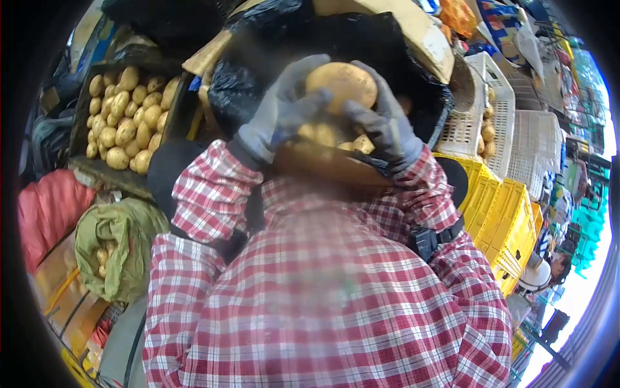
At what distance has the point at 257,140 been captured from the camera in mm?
238

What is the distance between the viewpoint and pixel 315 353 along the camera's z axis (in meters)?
0.123

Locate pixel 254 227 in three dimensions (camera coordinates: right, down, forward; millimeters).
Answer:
(-116, 48, 334)

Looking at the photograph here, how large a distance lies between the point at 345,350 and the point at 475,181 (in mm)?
591

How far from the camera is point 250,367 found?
0.106 m

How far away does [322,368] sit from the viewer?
11.1 centimetres

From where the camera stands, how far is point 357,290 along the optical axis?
17.6 centimetres

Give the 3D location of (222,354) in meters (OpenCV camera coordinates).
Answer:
(-0.084, 0.132, 0.115)

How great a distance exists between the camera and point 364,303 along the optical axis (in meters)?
0.166

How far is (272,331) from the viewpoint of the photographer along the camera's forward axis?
0.432ft

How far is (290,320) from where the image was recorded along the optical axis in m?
0.147

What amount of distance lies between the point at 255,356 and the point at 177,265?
0.504 feet

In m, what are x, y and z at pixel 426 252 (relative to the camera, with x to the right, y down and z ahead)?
(0.166, 0.083, 0.273)

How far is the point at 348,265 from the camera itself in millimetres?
198
